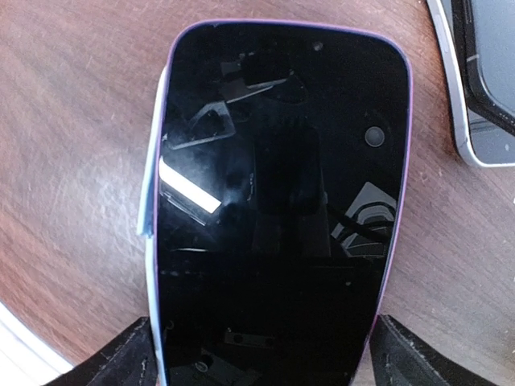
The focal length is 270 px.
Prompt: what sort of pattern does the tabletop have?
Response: it has a brown wood grain with fine streaks running through it.

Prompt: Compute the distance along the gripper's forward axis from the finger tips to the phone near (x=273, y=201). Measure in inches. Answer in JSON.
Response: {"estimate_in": 0.2}

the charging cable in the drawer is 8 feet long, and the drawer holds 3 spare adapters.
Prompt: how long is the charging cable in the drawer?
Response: 8 feet

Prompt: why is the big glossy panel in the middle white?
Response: it isn't white, the glossy panel is black.

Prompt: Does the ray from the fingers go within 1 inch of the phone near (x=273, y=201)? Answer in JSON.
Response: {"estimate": false}

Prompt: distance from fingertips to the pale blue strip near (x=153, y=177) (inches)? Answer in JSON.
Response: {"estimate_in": 2.7}

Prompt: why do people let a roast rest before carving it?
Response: resting helps the meat hold on to its juices when it's cut.

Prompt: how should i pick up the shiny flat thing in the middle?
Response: gently by its long edges

